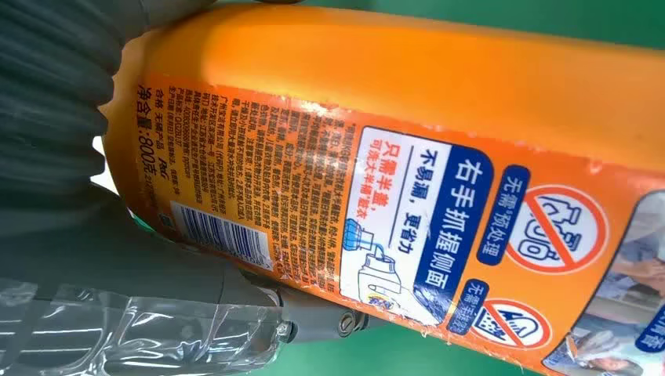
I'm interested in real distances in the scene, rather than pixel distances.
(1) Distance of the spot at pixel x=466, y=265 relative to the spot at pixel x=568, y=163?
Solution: Approx. 0.027 m.
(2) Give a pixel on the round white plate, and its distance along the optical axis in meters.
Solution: Not visible.
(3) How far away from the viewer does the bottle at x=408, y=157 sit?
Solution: Approx. 0.066 m.
